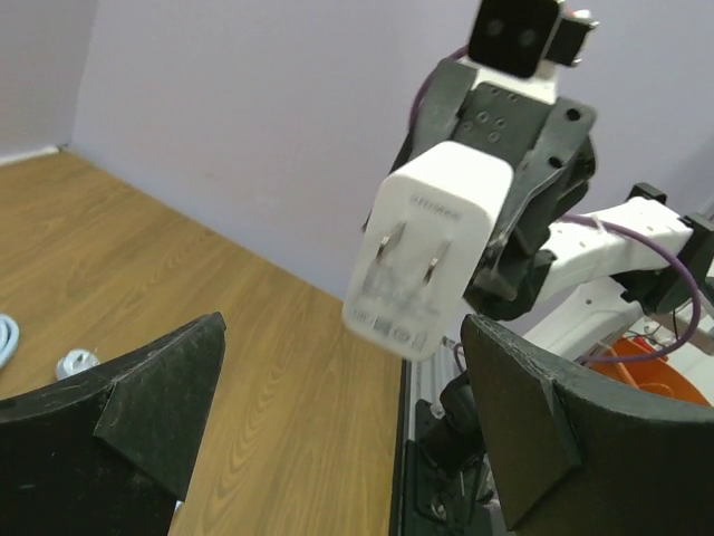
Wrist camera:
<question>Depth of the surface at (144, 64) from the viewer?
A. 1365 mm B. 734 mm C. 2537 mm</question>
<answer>B</answer>
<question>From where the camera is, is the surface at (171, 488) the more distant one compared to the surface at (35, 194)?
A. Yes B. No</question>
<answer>B</answer>
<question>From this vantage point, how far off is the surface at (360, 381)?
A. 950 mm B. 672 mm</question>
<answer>B</answer>
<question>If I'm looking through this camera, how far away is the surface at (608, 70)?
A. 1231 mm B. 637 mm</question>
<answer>B</answer>
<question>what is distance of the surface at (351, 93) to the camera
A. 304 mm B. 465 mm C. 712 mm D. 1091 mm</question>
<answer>C</answer>
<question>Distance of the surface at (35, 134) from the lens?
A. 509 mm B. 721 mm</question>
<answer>B</answer>
